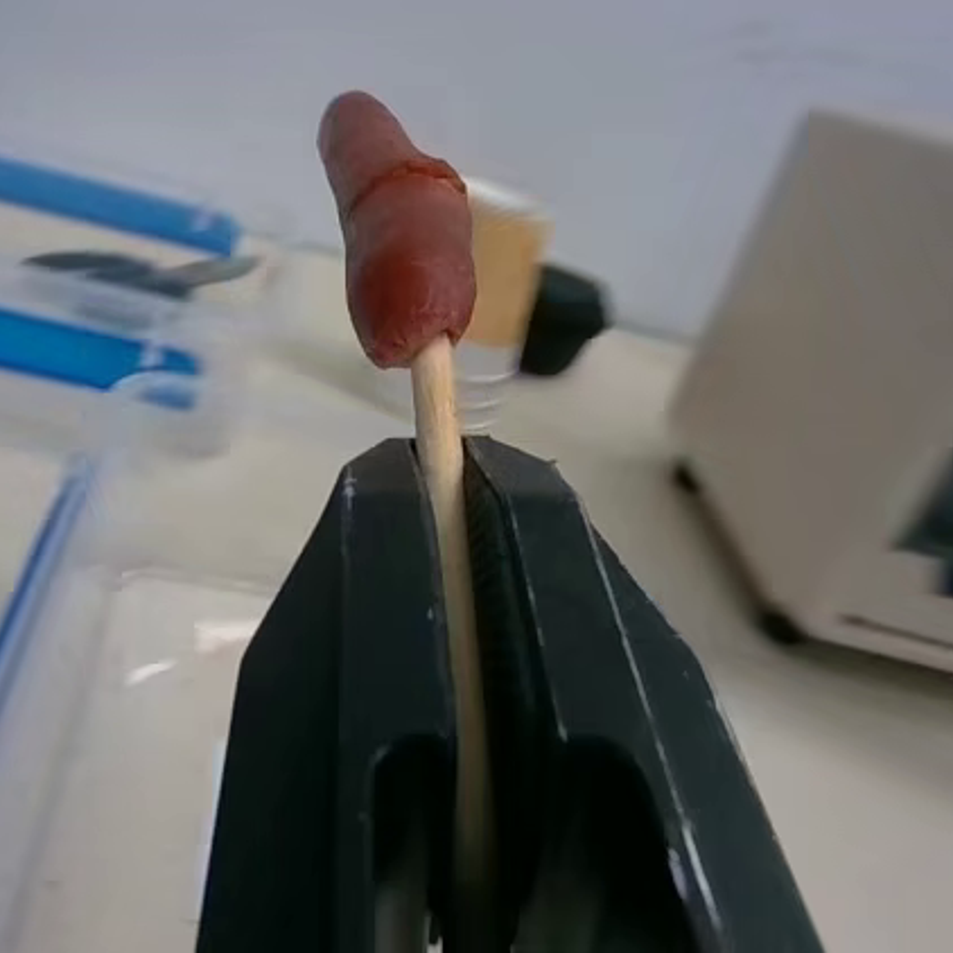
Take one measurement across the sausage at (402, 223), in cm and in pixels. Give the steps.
Real size: about 1.8 cm
Endpoints: (344, 235), (468, 211)
Size in the image = sqrt((468 - 344)^2 + (235 - 211)^2) = 126 px
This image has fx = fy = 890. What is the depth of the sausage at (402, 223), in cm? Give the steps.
Depth = focal length * real size / size in the image = 890 * 1.8 / 126 = 12.7 cm
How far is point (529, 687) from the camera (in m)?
0.06
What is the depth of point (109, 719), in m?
0.20
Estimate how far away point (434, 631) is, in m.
0.06
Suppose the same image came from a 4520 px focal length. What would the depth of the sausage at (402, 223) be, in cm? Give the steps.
Depth = focal length * real size / size in the image = 4520 * 1.8 / 126 = 64.6 cm
